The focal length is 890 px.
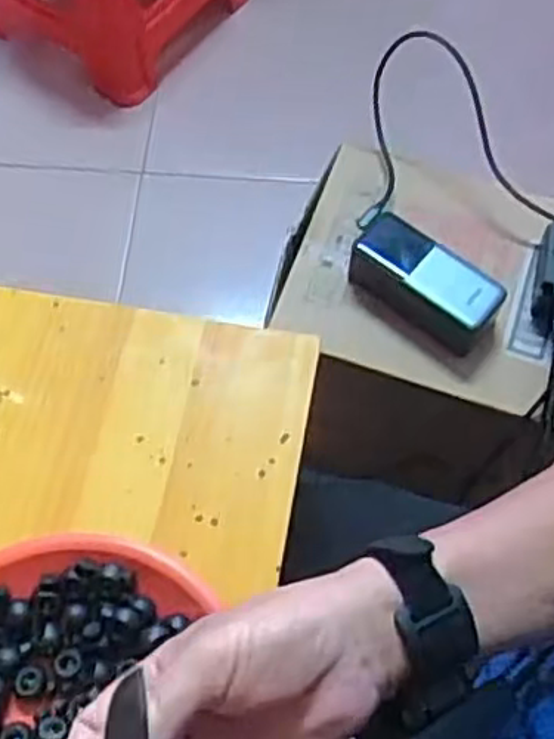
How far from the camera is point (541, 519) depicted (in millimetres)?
424

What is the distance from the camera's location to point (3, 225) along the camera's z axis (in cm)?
125.6

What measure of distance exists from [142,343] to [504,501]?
0.245m

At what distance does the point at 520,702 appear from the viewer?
44.8 centimetres

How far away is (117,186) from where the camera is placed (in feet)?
4.121

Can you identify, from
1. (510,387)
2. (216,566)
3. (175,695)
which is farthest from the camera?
(510,387)

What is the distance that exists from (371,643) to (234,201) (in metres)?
0.880

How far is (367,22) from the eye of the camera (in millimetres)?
1534

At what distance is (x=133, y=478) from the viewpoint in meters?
0.533

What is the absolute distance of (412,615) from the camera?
1.283 feet

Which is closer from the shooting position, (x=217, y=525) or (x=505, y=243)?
(x=217, y=525)

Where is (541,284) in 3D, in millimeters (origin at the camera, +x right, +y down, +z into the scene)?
(219, -71, 730)

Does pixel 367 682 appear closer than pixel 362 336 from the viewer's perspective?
Yes

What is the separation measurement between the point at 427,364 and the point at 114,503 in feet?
1.061

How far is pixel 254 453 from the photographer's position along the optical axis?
0.538 m

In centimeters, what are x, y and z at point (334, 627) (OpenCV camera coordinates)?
(2.4, 10.7, 37.6)

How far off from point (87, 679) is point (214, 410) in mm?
166

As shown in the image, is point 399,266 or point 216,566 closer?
point 216,566

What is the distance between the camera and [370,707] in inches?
15.16

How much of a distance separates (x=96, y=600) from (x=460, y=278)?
0.397 m

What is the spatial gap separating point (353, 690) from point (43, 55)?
1.066 meters

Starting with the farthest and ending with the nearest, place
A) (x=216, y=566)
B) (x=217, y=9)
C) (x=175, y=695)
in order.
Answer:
(x=217, y=9) > (x=216, y=566) > (x=175, y=695)

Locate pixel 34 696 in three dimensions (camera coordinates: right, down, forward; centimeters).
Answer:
(-12.5, 16.9, 47.5)
